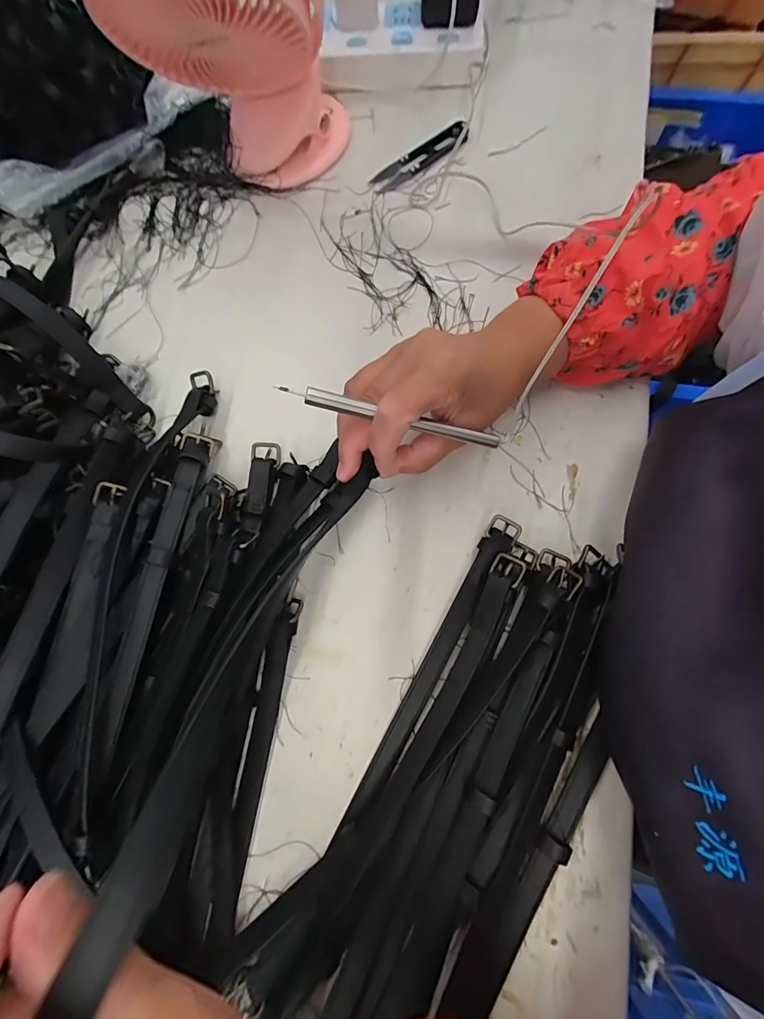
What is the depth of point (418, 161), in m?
0.375
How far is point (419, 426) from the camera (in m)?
0.247
